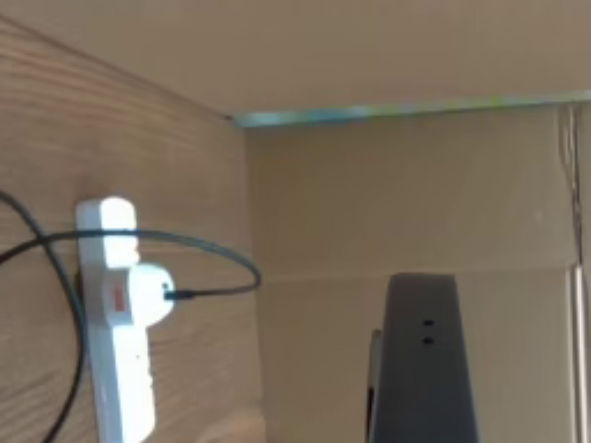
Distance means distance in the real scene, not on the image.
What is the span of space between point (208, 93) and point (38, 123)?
28.1 centimetres

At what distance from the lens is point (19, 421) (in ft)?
1.764

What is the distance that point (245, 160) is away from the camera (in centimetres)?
106.4

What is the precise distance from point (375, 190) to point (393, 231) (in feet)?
0.202

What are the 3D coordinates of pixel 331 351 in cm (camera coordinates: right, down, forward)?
(5.1, 18.2, 103.8)

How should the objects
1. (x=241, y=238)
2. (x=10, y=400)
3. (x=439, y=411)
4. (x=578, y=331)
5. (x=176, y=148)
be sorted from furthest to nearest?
(x=241, y=238) > (x=578, y=331) > (x=176, y=148) > (x=10, y=400) > (x=439, y=411)

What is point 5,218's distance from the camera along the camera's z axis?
0.550 metres

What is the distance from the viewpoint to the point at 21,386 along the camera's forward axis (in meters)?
0.545

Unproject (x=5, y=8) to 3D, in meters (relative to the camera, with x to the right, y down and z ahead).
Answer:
(-0.196, -0.145, 0.553)

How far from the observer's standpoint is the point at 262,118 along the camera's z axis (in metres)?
1.042

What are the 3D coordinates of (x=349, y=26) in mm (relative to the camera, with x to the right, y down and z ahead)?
(46, -158, 627)

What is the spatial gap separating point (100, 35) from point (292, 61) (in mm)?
181

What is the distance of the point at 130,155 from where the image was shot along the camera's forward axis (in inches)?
29.13

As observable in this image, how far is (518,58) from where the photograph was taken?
2.442 ft

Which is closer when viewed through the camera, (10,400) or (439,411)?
(439,411)

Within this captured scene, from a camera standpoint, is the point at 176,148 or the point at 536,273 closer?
the point at 176,148

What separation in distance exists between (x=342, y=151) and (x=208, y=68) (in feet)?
1.095

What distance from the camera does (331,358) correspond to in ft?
3.405

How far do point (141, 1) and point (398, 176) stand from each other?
20.86 inches

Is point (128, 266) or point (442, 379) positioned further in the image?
point (128, 266)

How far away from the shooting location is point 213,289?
91.0cm

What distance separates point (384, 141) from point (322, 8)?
45.2 centimetres

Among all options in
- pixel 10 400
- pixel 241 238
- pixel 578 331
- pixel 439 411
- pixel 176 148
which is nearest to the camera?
pixel 439 411
